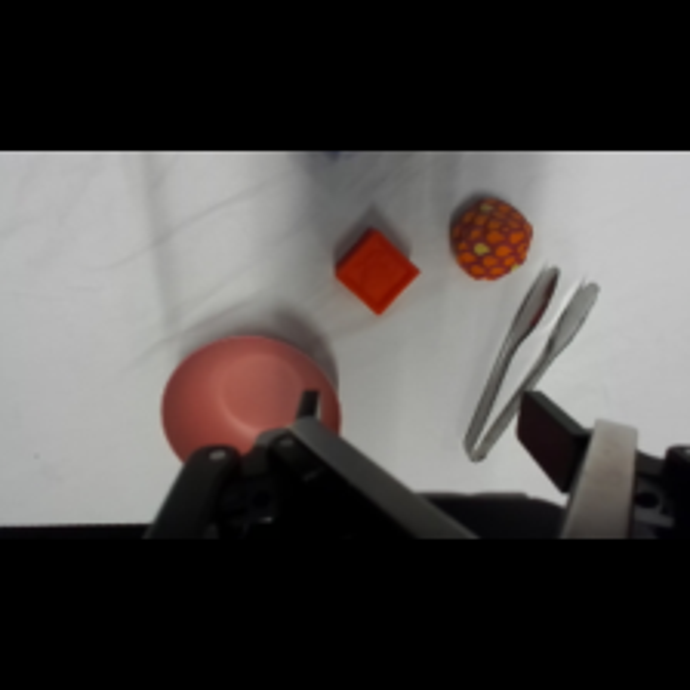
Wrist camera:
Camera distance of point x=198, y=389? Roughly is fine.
Approximately 39 centimeters
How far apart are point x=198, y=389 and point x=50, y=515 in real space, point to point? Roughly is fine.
Approximately 27 centimeters
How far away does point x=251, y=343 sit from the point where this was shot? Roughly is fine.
Approximately 38 centimeters
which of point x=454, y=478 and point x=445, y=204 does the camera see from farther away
Point x=454, y=478
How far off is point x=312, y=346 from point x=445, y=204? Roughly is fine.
Approximately 20 centimeters
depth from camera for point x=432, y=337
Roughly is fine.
Approximately 41 centimeters
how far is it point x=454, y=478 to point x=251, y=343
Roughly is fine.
Approximately 30 centimeters
